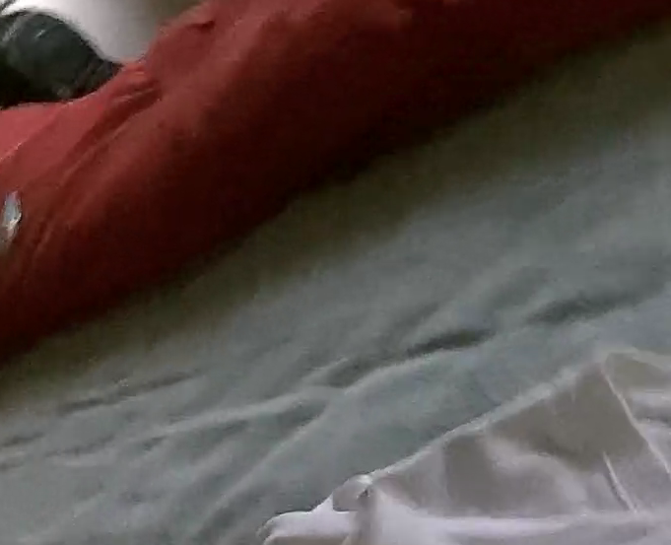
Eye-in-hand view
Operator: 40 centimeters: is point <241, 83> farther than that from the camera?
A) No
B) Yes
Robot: B
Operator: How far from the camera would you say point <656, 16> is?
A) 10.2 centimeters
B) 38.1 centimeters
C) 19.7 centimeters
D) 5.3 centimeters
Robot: B
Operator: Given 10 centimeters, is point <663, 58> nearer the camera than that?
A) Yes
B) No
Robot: B
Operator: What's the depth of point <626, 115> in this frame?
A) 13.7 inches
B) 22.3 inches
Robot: A
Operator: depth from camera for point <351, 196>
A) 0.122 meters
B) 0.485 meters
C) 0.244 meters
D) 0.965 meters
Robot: B
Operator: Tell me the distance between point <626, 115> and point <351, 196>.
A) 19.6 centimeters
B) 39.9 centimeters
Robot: A
